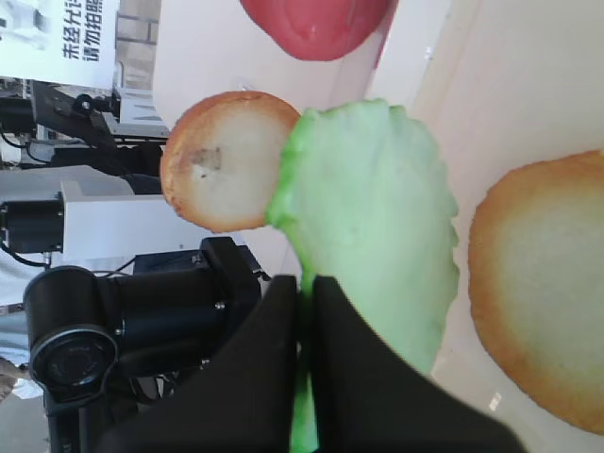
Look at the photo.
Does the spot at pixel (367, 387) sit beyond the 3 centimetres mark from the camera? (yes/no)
Yes.
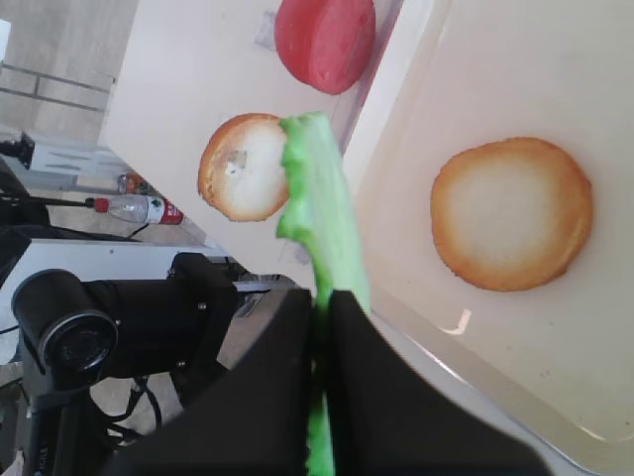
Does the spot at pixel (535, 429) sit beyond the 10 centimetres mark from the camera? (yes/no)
Yes.
